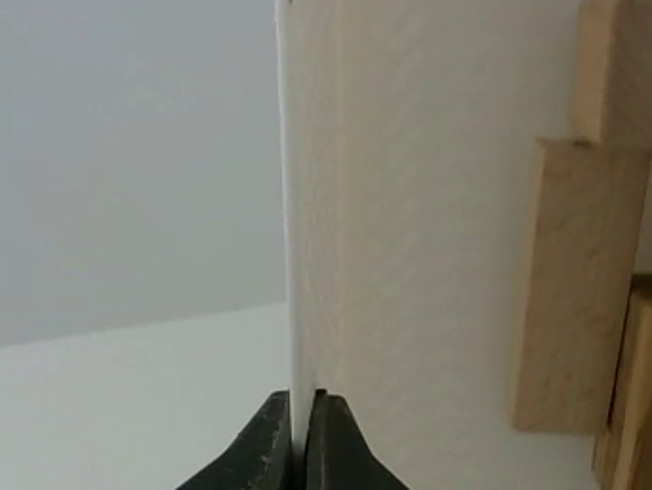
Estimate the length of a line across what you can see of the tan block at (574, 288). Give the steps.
Physical size: about 3.0 cm
Opposite edges: (527, 282), (625, 295)
Apparent size = sqrt((625 - 527)^2 + (295 - 282)^2) = 99 px
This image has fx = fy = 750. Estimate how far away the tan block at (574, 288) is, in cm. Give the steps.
Depth = focal length * physical size / apparent size = 750 * 3.0 / 99 = 22.7 cm
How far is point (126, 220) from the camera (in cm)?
66.8
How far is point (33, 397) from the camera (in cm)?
70.7
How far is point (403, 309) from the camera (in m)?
0.228
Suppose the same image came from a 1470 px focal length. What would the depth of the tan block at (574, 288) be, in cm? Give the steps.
Depth = focal length * physical size / apparent size = 1470 * 3.0 / 99 = 44.5 cm
